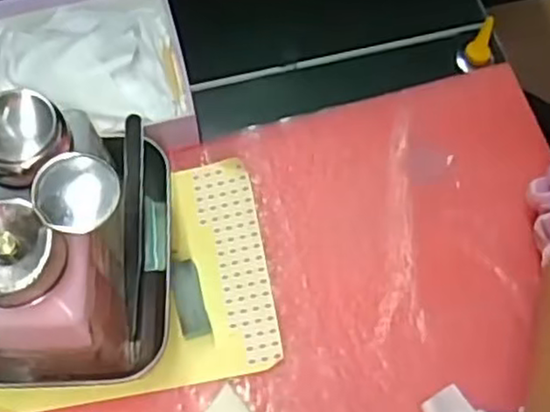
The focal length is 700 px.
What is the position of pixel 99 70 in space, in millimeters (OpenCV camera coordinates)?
(-103, -79, 403)

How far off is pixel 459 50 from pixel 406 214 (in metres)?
0.132

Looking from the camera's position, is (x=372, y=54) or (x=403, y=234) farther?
(x=372, y=54)

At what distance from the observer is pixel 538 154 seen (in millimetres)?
429

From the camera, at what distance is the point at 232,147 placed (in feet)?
1.389

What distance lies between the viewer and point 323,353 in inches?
14.84

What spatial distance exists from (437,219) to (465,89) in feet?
0.309

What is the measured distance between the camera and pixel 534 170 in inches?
16.72

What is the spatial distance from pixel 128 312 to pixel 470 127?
0.238 metres

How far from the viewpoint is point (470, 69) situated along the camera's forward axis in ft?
1.519

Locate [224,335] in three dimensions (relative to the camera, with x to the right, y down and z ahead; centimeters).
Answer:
(-2.8, 7.1, 37.8)

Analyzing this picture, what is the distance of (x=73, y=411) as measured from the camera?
1.180ft

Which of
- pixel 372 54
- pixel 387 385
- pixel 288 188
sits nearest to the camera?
pixel 387 385

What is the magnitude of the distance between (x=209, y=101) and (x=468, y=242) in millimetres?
187

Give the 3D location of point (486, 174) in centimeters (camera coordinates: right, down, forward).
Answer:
(12.8, -1.9, 42.4)

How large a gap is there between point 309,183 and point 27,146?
0.174 metres

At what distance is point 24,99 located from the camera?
0.964 ft

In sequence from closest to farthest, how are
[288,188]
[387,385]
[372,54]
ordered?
[387,385] < [288,188] < [372,54]

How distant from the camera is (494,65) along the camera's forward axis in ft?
1.492

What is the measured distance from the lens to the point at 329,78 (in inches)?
18.53

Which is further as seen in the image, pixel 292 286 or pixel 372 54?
pixel 372 54

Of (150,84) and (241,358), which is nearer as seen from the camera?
(241,358)

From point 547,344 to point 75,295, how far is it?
222mm
